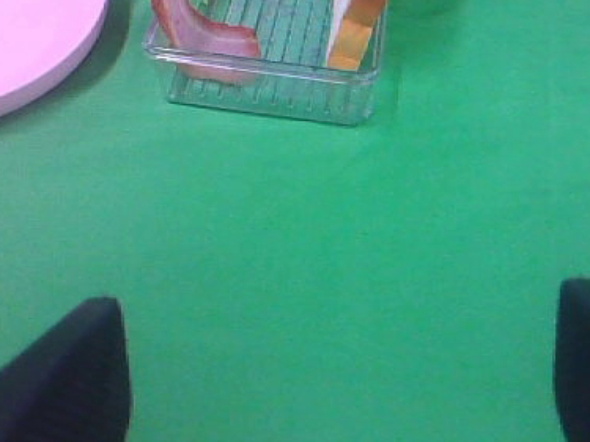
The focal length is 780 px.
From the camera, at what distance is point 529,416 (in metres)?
0.366

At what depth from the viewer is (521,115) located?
46.9 cm

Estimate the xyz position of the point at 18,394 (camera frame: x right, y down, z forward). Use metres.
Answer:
(-0.030, 0.019, 0.092)

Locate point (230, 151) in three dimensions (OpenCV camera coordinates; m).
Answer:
(-0.037, -0.039, 0.448)

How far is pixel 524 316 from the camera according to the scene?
0.393 m

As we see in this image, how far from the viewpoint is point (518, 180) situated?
1.446ft

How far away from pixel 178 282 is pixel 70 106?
5.41 inches

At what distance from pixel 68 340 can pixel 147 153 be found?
0.350 metres

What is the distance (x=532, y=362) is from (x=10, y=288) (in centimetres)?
25.4

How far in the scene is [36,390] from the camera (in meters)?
0.092

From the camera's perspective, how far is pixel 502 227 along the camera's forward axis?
0.423 m

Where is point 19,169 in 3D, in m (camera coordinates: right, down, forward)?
(-0.150, -0.029, 0.438)

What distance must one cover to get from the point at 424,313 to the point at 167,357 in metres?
0.125

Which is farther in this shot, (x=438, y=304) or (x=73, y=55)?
(x=73, y=55)

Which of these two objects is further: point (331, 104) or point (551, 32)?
point (551, 32)

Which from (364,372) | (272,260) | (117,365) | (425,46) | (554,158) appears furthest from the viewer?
(425,46)

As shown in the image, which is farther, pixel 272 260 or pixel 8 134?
pixel 8 134

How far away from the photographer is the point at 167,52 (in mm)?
439

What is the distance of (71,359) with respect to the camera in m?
0.100

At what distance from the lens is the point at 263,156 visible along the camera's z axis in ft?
1.466

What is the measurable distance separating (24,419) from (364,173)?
36.3 cm

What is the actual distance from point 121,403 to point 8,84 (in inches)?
15.04

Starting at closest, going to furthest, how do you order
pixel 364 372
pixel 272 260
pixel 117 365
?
pixel 117 365 < pixel 364 372 < pixel 272 260
